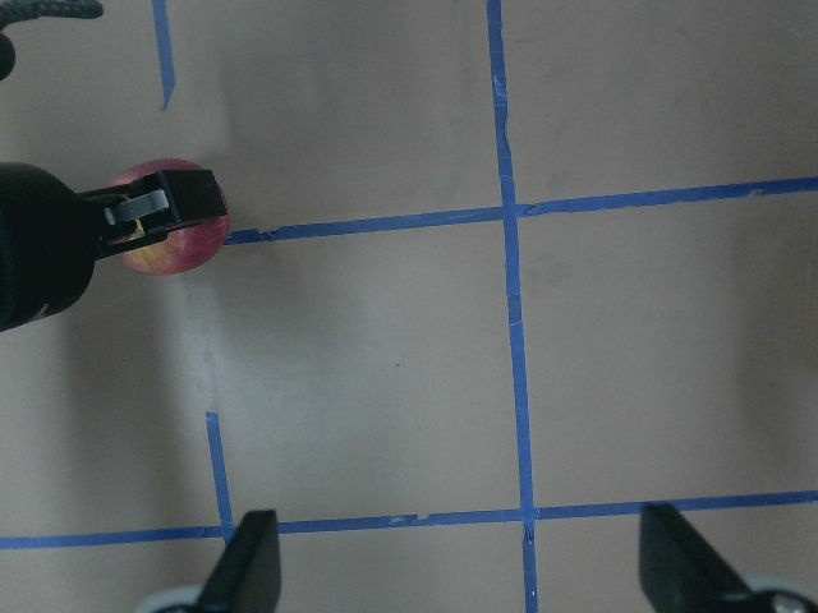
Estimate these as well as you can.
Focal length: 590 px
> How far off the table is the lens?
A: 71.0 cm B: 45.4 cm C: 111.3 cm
B: 45.4 cm
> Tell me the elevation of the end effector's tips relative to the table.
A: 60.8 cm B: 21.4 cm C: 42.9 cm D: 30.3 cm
D: 30.3 cm
